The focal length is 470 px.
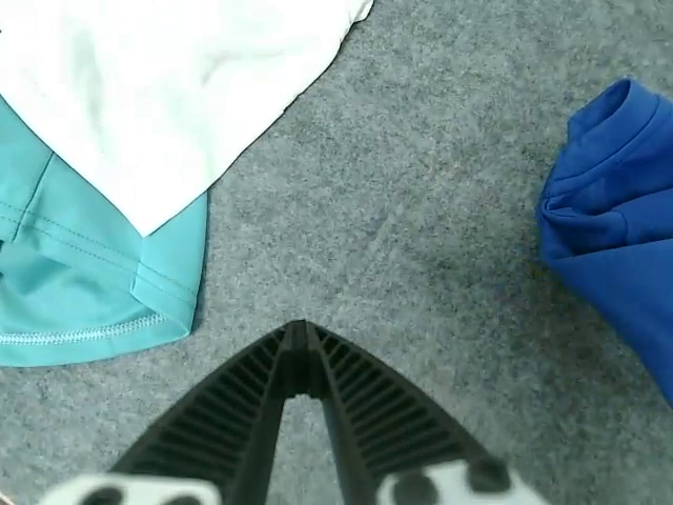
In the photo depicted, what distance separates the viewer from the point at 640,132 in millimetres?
238

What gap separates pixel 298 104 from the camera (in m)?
0.264

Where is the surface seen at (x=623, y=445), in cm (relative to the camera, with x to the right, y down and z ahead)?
(16.0, 10.7, 26.4)

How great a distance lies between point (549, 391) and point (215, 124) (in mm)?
235

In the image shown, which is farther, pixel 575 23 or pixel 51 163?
pixel 575 23

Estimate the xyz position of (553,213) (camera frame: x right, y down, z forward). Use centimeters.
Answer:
(11.4, -2.1, 24.7)

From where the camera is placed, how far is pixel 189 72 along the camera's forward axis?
247 mm

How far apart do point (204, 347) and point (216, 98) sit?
0.135m

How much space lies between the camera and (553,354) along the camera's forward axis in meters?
0.265

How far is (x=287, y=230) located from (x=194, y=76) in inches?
3.70

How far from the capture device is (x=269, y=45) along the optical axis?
255mm

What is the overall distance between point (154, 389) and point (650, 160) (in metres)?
0.289

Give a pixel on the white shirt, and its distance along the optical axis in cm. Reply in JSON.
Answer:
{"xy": [159, 95], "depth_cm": 24.6}

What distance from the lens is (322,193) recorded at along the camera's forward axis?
0.263 metres

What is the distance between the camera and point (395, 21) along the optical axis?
10.50 inches

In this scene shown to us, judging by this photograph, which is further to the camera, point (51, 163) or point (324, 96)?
point (324, 96)

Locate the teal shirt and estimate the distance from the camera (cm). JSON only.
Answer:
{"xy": [74, 285], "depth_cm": 25.6}

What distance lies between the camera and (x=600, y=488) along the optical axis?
26.3 cm
